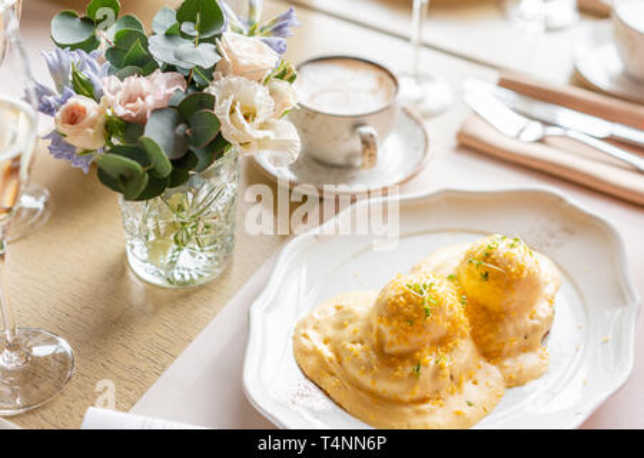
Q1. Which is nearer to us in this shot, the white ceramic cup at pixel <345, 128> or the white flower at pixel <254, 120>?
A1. The white flower.

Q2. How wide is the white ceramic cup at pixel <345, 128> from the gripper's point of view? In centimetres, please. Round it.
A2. 9 cm.

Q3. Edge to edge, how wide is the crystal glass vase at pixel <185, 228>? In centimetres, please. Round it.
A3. 9 cm.

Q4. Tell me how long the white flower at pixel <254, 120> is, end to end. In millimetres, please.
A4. 73 mm.

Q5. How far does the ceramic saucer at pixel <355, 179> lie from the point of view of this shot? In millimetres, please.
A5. 981 mm.

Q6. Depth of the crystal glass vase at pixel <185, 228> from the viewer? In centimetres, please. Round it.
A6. 86 cm.

